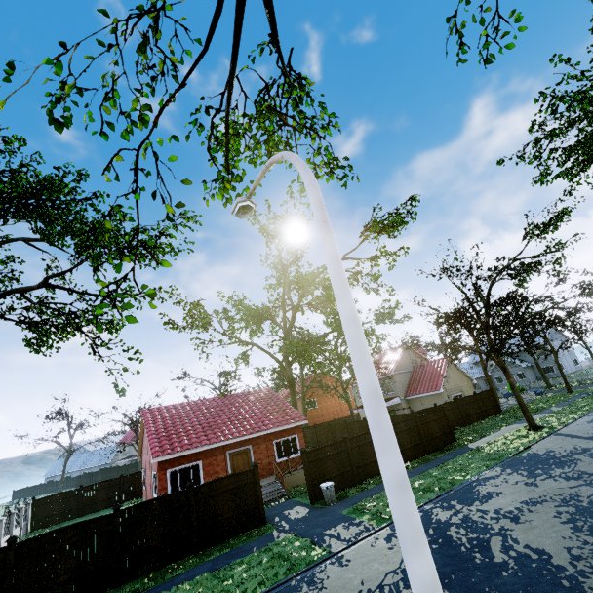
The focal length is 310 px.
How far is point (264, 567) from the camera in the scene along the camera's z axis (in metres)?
10.3

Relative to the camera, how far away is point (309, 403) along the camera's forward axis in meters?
48.9

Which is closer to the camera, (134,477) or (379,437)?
(379,437)

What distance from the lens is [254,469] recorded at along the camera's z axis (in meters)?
15.0

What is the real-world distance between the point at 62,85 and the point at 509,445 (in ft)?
80.4

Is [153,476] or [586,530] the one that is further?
[153,476]

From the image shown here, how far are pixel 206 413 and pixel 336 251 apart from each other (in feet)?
74.8

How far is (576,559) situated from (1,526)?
29.0 m

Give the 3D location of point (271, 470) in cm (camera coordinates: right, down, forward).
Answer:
(-168, 1194, 2138)

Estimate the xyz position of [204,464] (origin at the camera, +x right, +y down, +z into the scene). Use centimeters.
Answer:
(-575, 1056, 1965)

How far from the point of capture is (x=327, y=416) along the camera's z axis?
49.3m

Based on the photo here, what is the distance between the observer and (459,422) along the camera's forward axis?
27.2 meters

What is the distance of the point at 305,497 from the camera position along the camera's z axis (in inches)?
668

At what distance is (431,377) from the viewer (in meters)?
35.6

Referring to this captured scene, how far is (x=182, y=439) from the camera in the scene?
781 inches

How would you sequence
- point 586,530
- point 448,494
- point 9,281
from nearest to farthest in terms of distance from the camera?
point 586,530, point 448,494, point 9,281

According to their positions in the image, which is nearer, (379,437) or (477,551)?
(379,437)

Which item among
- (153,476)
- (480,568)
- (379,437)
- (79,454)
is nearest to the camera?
(379,437)

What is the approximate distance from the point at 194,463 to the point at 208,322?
12.5m

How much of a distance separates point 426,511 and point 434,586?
11669mm

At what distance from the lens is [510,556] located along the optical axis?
7.89 meters

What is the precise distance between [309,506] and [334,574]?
22.3 feet

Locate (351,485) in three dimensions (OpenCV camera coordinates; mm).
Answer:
(3028, 10326, 16979)
